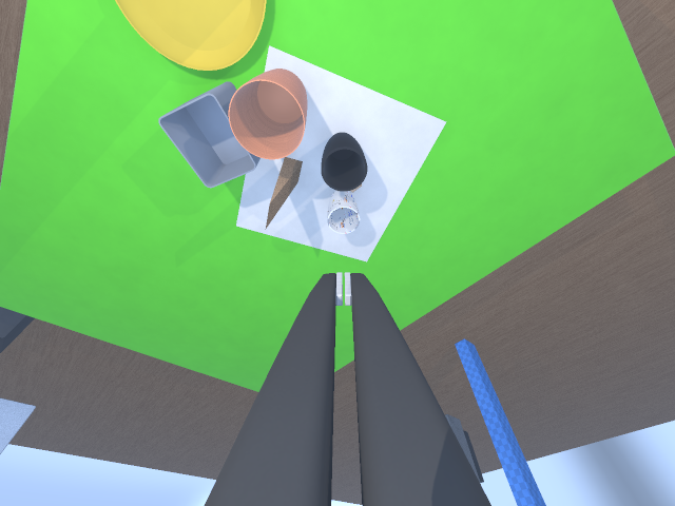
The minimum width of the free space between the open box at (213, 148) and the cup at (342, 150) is 3.7 in.
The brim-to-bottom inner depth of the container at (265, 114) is 5.4 in.
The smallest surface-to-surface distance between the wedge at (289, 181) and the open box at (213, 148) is 1.4 in.
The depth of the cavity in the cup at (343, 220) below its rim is 3.2 in.
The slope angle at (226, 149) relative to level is 0°.
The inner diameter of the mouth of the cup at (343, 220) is 2.0 in.
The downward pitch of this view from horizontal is 51°.
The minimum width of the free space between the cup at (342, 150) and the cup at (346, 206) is 1.3 in.
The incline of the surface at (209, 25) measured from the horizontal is 0°.
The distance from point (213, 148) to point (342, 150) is 8.6 in.
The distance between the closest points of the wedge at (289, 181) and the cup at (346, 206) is 2.6 in.
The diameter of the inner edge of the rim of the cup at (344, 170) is 2.4 in.
